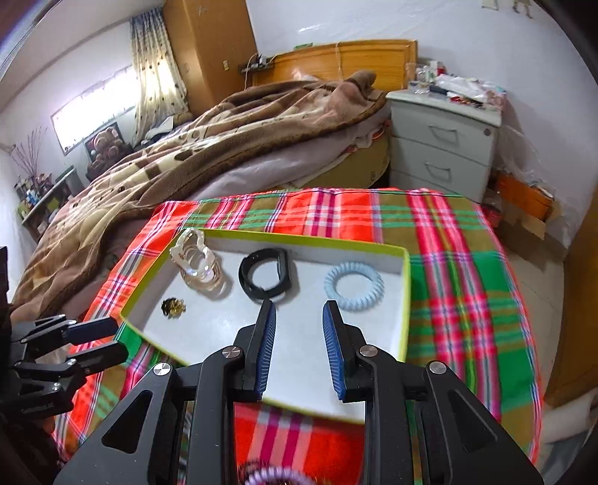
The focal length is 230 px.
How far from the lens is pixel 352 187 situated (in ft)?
2.500

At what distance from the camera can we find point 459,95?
518mm

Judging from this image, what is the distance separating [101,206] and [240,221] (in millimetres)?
730

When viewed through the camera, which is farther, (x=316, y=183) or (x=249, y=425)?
(x=316, y=183)

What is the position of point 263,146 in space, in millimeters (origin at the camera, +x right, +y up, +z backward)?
(-87, 268, -544)

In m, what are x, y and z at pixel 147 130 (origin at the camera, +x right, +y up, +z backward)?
(-1.577, 1.269, -1.799)

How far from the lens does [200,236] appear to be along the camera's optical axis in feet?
0.849

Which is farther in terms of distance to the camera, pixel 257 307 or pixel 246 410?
pixel 257 307

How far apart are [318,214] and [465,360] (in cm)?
23.8

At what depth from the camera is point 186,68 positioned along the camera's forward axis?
1484 mm

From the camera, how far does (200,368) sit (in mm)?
73

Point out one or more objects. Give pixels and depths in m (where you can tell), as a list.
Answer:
- light blue spiral hair tie (354, 285)
- black band (266, 273)
- brown blanket (209, 149): 0.538 m
- white nightstand (445, 146): 0.583 m

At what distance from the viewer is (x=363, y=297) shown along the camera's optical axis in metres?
0.201

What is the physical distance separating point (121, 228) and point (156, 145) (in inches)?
40.04

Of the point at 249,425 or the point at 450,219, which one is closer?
the point at 249,425

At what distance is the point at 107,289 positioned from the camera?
10.85 inches

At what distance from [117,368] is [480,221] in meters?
0.498

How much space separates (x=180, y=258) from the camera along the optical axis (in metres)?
0.236
